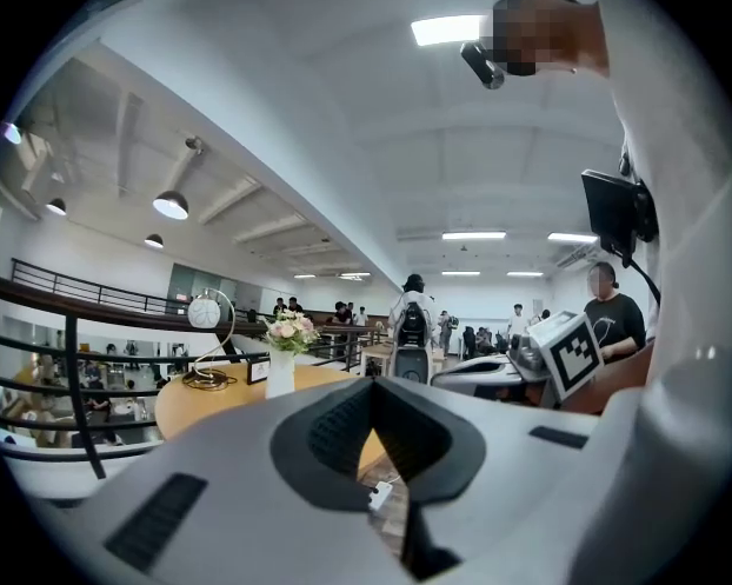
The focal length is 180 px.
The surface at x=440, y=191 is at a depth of 2.9 m.
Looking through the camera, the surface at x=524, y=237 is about 3.6 m away.
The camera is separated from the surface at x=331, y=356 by 3.9 m.
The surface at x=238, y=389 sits 0.6 m from the camera.
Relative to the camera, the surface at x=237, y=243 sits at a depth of 5.2 m.
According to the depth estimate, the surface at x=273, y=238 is 5.0 m from the camera.
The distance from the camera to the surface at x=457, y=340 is 5.1 m.
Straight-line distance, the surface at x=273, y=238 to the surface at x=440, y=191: 4.7 m.
